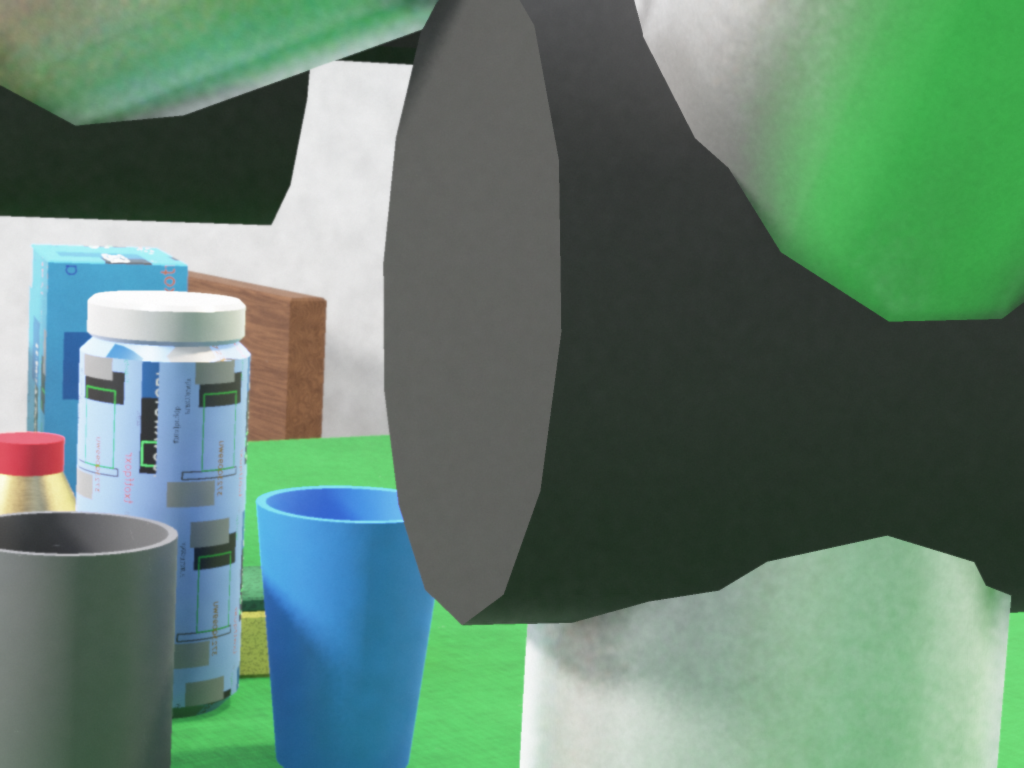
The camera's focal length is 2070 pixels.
Pixel [424, 42] to the jar at [174, 459], how far in cm? Digits only.
Answer:
43.2
Is the mug at [86, 640] or is pixel [238, 416] the farther one from the camera?
Answer:
pixel [238, 416]
Order the cup at [342, 626] and pixel [841, 651] by distance to the camera: which is closest?
Answer:
pixel [841, 651]
